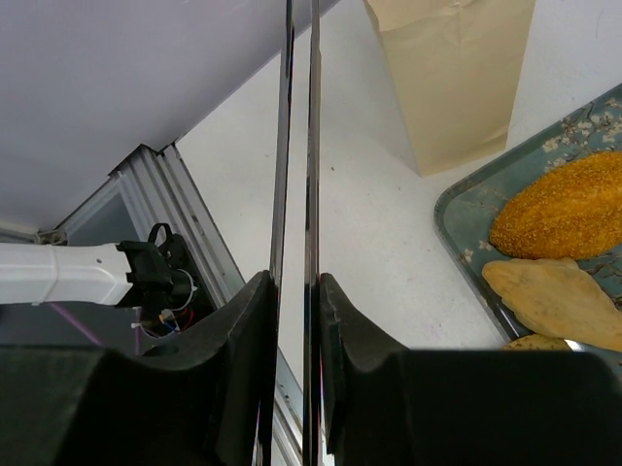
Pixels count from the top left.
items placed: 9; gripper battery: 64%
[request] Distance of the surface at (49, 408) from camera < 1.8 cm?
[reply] nope
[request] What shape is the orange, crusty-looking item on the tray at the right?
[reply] A long oval
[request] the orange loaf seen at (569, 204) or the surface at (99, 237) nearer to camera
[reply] orange loaf seen at (569, 204)
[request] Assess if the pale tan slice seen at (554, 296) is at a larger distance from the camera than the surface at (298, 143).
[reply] nope
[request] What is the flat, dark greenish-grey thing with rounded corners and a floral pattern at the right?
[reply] A tray
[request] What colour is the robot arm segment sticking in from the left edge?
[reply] White
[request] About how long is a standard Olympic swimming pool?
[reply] A standard Olympic swimming pool is 50 metres long.
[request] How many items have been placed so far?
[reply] 9 items
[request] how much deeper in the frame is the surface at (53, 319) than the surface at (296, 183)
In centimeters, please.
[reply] 13.4
